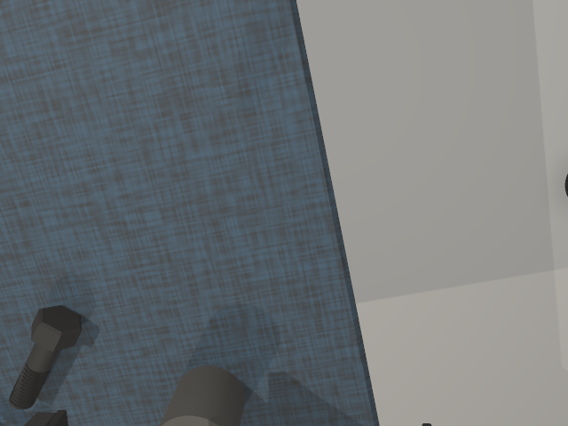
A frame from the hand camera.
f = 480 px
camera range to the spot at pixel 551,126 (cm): 74.3
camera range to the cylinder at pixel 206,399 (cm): 17.4
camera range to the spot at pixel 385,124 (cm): 75.8
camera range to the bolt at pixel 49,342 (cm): 17.7
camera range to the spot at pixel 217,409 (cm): 17.2
